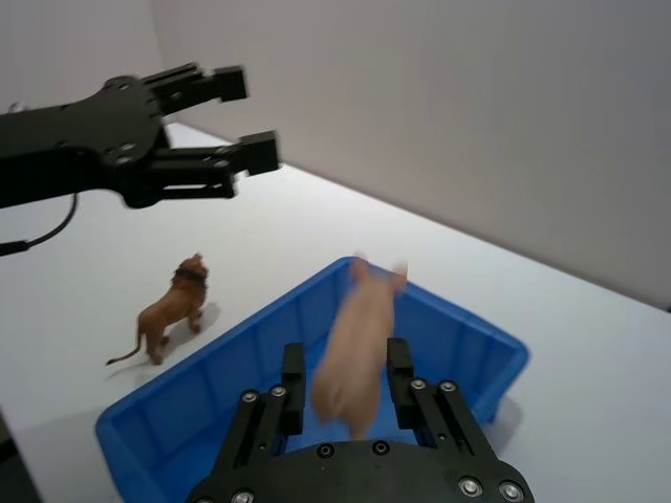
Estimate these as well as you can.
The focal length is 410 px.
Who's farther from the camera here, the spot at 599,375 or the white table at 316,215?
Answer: white table at 316,215
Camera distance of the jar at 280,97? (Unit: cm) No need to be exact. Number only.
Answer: jar not visible
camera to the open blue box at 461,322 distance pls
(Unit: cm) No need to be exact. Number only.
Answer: 32
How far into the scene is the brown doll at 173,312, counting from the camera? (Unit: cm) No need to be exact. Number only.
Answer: 37
